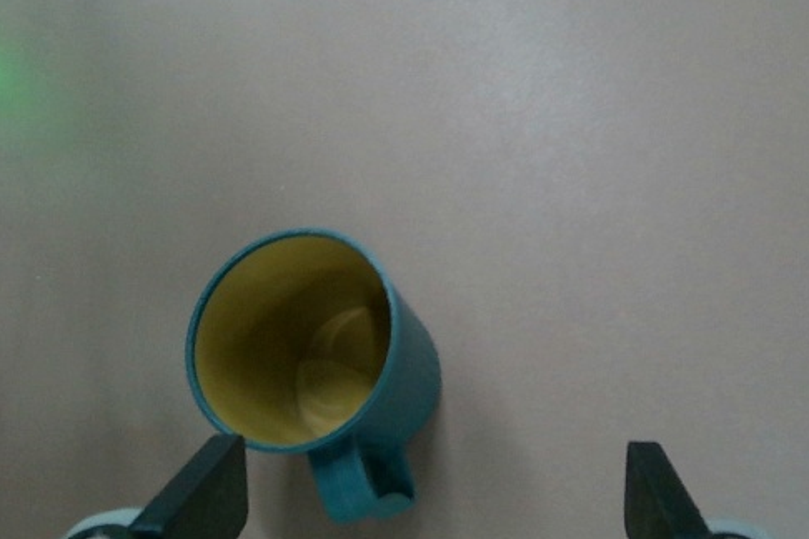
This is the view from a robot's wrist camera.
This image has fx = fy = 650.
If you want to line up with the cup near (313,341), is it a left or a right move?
left
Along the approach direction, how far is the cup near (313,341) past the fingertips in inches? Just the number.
6.6
